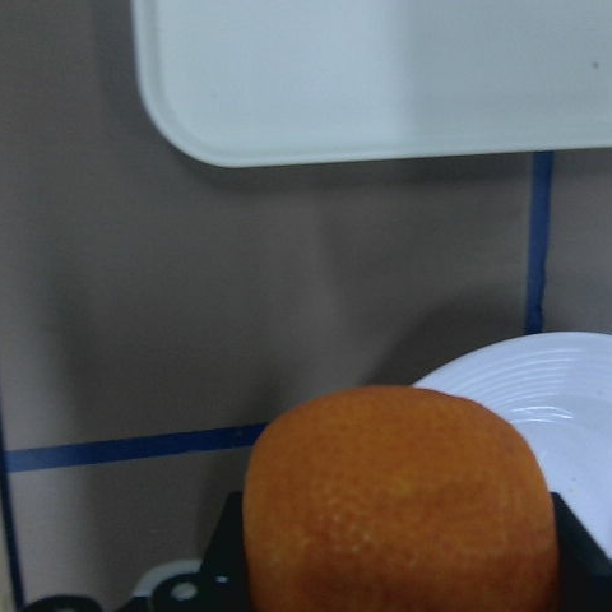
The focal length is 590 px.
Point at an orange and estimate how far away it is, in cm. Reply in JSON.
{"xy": [394, 497], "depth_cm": 11.9}
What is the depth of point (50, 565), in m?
0.257
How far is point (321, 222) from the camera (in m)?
0.254
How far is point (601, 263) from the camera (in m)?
0.282
